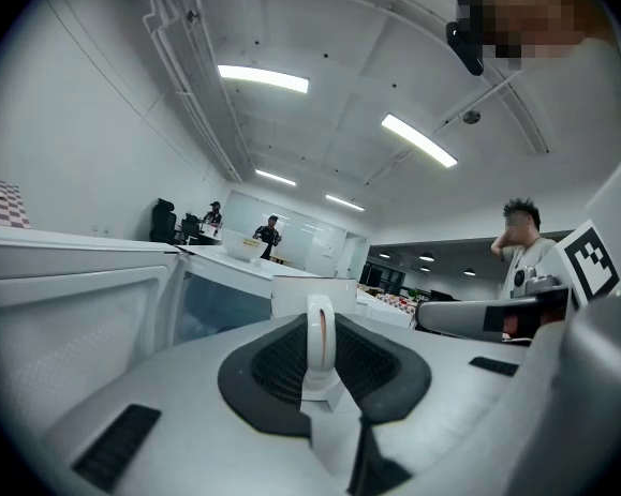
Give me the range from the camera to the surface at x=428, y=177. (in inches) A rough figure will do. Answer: Around 121 in.
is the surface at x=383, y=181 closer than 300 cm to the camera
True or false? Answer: False.
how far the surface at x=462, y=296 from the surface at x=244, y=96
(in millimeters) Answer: That's roughly 7337 mm.
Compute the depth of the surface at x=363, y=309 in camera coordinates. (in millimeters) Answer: The depth is 285 mm.
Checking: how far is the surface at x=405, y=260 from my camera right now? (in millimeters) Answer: 4882 mm from the camera.
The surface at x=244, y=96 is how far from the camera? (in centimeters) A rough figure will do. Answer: About 249 cm from the camera.
